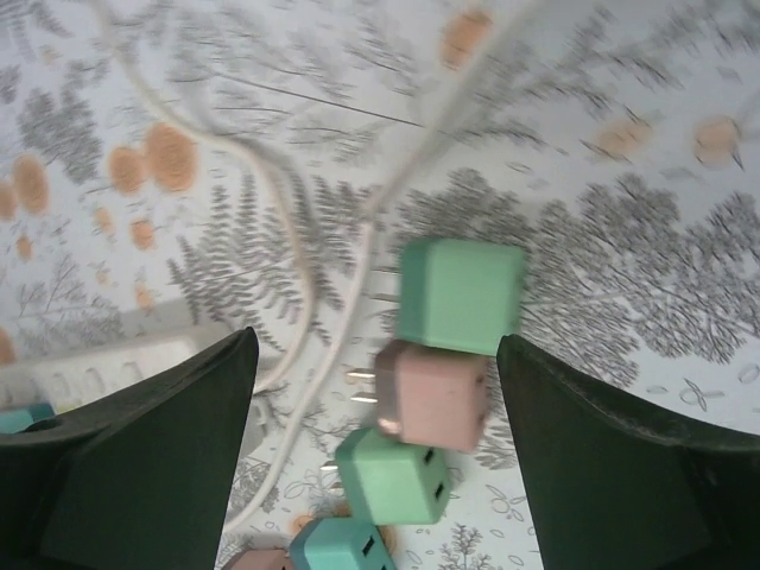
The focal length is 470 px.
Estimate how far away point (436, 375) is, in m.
0.188
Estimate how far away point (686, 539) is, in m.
0.060
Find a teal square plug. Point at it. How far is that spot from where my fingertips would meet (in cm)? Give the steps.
Where the fingertips would meet: pixel (376, 343), depth: about 14.9 cm
Teal square plug: pixel (397, 483), depth: about 21.0 cm
Ahead = object depth - fingertip depth = 21.0 - 14.9 = 6.1 cm
Right of the fingertips: about 0.8 cm
Down from the fingertips: about 7.1 cm
Straight-line distance = sqrt(ahead^2 + right^2 + down^2) = sqrt(6.1^2 + 0.8^2 + 7.1^2) = 9.4 cm
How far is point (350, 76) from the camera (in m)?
0.203
